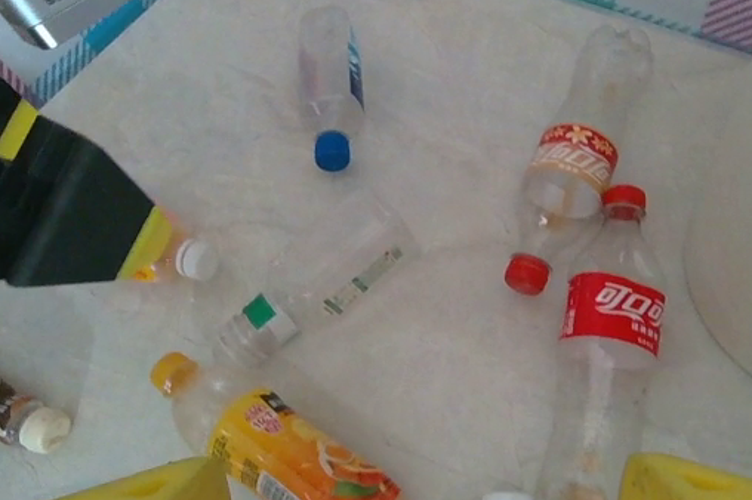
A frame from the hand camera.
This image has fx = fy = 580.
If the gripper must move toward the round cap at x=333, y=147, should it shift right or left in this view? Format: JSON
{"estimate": "left"}
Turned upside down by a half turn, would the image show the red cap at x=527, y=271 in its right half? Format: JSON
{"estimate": "no"}
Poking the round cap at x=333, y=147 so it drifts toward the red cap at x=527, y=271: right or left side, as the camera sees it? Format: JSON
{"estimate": "left"}
